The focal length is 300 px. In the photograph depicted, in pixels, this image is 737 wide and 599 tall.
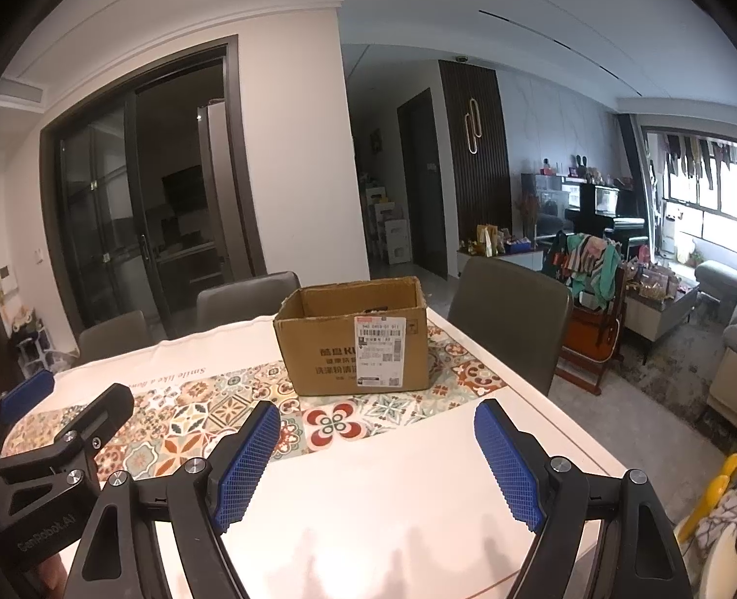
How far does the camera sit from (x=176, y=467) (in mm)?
341

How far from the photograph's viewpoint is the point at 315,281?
1.710 m

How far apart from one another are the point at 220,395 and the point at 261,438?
508 millimetres

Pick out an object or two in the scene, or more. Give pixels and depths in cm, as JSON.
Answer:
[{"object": "shipping label", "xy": [380, 351], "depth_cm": 44.2}]

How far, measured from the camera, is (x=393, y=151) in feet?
11.825

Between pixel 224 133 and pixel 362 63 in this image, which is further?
pixel 362 63

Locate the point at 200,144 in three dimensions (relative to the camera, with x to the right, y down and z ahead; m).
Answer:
(-1.040, -0.984, 1.479)

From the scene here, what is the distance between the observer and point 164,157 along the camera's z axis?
274.1 centimetres

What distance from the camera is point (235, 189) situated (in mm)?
1476

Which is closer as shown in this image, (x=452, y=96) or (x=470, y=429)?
(x=470, y=429)

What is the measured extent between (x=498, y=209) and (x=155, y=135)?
3.802 m

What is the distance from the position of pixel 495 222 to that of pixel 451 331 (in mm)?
2501

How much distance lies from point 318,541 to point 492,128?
3.161m

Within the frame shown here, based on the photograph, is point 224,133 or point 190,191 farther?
point 190,191

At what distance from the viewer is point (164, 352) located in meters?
0.727

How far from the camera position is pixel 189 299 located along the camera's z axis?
318.5 centimetres

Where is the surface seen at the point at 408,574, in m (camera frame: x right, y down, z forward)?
(0.036, 0.261, 0.196)

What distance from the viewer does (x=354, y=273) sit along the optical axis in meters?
1.759
